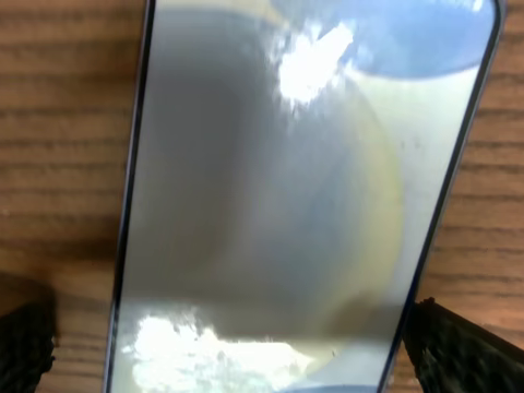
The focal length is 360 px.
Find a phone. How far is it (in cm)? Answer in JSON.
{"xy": [308, 96], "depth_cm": 8.5}
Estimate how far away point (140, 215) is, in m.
0.092
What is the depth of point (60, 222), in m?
0.092
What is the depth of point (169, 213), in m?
0.091
